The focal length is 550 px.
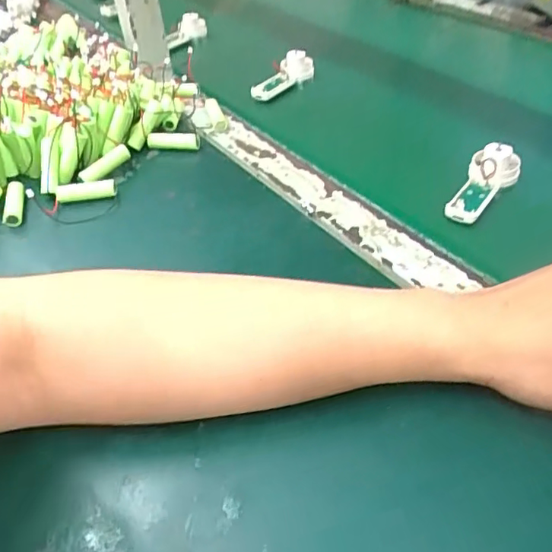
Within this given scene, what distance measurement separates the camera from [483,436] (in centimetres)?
28.3

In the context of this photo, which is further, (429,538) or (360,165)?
(360,165)

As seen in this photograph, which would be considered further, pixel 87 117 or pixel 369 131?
pixel 369 131

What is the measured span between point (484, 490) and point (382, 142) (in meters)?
0.62

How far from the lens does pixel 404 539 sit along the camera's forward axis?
254 mm

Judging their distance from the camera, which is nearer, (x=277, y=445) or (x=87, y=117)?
(x=277, y=445)

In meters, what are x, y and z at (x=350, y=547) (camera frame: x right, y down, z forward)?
(0.034, 0.126, 0.254)

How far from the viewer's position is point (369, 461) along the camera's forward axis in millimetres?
280

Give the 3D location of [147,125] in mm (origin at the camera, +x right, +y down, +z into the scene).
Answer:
(-125, -147, 533)

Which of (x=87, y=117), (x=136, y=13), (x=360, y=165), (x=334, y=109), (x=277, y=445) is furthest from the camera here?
(x=360, y=165)

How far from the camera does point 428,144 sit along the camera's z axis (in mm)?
808

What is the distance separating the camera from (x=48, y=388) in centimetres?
26.6

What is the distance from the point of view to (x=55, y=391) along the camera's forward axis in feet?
0.88

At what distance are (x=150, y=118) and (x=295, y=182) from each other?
0.16m

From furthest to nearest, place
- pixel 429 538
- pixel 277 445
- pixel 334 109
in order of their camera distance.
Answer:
pixel 334 109
pixel 277 445
pixel 429 538

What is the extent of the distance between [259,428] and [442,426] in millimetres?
97

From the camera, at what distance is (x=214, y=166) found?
0.51 m

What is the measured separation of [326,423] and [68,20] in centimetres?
70.4

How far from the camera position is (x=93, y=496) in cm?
26.9

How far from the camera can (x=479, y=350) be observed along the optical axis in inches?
11.09

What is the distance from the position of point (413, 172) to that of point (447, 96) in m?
0.13

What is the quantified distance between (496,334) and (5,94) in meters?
0.49

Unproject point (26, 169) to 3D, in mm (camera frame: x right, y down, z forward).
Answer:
(-227, -97, 498)
